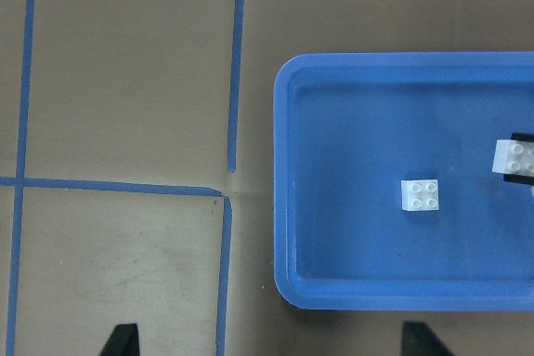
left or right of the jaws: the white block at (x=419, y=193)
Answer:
right
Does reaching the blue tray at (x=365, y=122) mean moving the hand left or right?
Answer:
right
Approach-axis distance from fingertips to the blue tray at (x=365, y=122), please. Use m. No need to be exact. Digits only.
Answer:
0.33
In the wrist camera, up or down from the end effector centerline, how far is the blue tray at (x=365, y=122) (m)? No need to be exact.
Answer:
0.08 up
